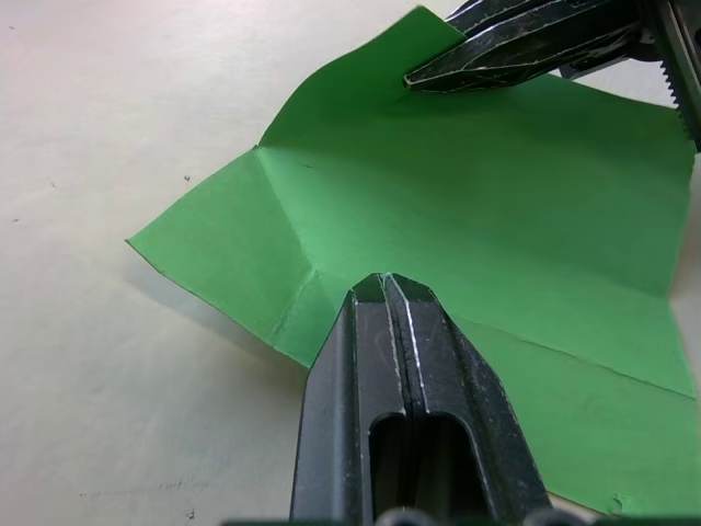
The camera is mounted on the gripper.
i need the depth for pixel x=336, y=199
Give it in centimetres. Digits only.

12.3

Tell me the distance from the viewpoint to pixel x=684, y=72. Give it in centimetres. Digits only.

12.1

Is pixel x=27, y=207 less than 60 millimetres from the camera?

nope

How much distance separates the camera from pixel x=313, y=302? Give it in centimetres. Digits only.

10.2

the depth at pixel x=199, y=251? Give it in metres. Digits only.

0.100

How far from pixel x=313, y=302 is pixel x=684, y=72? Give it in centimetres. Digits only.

12.3

